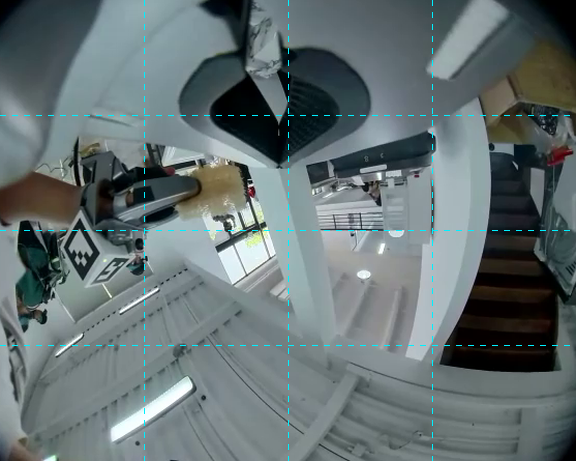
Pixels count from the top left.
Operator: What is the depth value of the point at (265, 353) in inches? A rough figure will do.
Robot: 58
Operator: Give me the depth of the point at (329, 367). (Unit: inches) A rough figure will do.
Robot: 46
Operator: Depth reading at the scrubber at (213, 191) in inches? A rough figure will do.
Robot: 7
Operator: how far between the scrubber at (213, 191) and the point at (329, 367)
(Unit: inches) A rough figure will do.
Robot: 69
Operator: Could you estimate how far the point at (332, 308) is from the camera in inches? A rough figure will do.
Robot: 44
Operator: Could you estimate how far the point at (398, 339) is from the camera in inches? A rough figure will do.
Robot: 94
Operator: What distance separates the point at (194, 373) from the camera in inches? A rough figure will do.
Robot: 45
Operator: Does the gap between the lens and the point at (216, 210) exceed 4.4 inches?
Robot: yes
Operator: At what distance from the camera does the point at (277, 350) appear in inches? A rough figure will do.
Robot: 59
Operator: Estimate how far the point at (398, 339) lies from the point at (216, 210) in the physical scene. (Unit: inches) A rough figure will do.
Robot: 153
